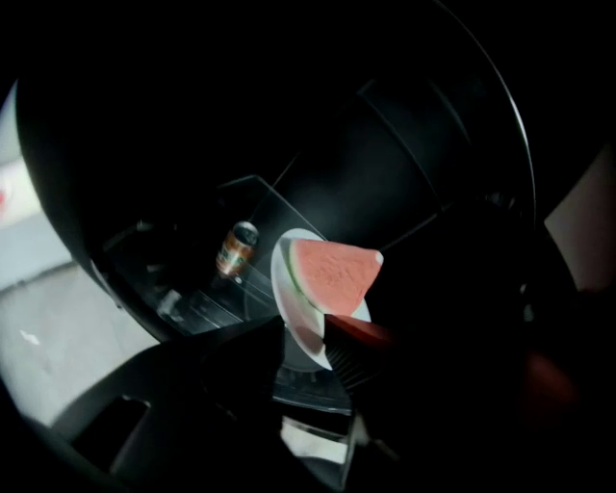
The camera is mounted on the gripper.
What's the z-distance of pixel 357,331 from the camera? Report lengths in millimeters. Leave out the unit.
64

